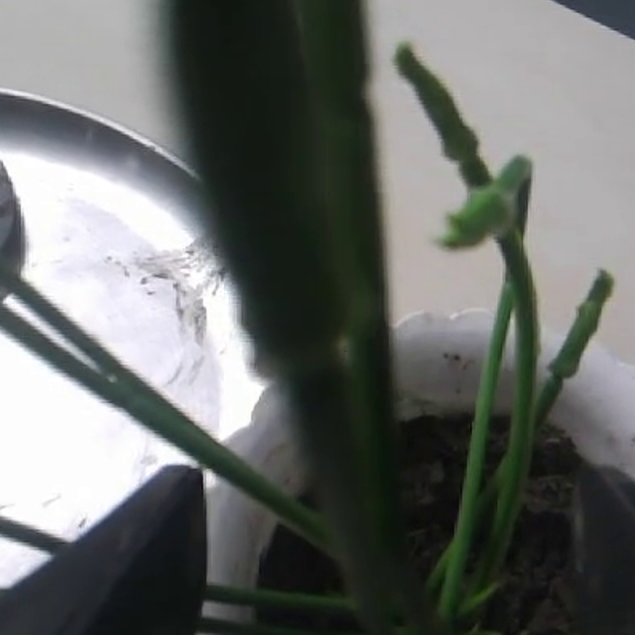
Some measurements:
Tell me the gap between the fingertips and the pot at (613, 410). Measure in mm. Answer in JSON.
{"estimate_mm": 87}
